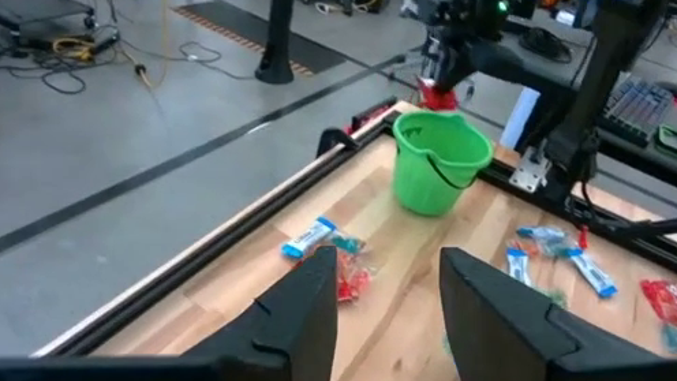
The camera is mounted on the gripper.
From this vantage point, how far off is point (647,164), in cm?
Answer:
roughly 99.5 centimeters
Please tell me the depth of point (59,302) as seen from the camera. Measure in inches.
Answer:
roughly 57.2 inches
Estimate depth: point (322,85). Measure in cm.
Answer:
roughly 305.3 centimeters
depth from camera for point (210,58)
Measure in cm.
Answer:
roughly 306.6 centimeters
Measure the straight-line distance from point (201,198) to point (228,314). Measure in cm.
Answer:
roughly 149.4 centimeters
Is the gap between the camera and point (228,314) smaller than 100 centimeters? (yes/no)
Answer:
yes
